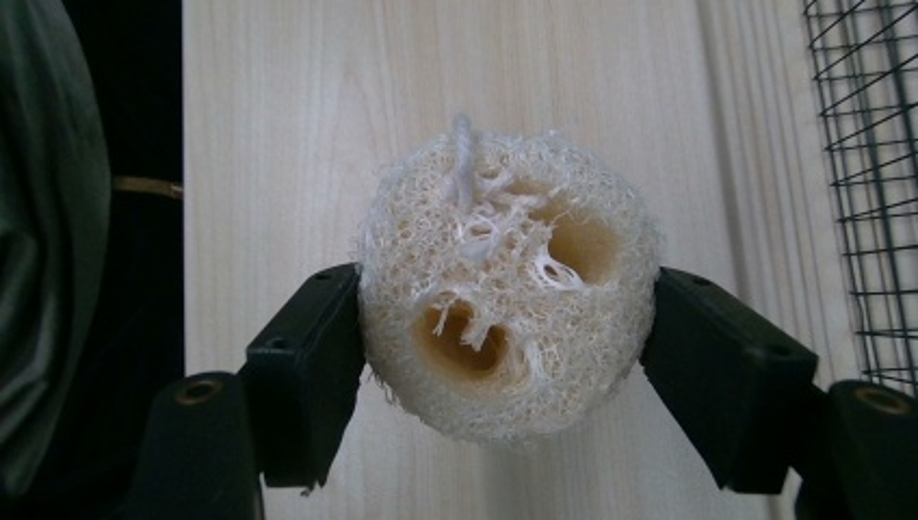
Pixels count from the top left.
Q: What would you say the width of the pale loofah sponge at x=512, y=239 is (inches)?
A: 2.2 in
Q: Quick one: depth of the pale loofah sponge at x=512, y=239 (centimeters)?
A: 8.4 cm
